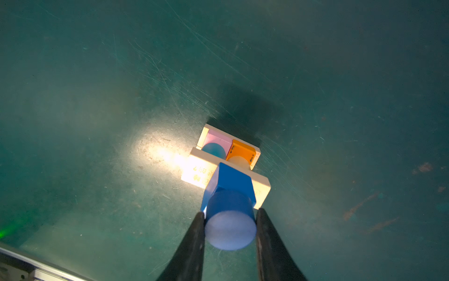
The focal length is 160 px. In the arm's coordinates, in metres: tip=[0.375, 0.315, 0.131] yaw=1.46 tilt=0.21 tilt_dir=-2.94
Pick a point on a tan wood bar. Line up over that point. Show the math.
Tan wood bar: at (194, 174)
Spot straight below the gripper: (224, 218)
Error right in the image ≈ -0.028 m
Error up in the image ≈ 0.006 m
Image right, in the arm's axes = (cos(yaw), sin(yaw)) = (cos(1.46), sin(1.46)) = (0.111, 0.994)
Image up, in the arm's axes = (-sin(yaw), cos(yaw)) = (-0.994, 0.111)
Move = error right × image right + error up × image up = -0.028 × (0.111, 0.994) + 0.006 × (-0.994, 0.111) = (-0.009, -0.027) m
New position = tip + move = (0.375, 0.315) + (-0.009, -0.027) = (0.366, 0.288) m
Length of the move = √((-0.009)² + (-0.027)²) = 0.028 m
Lined up before moving (within 0.02 m)? 0.028 ≥ 0.02, so no
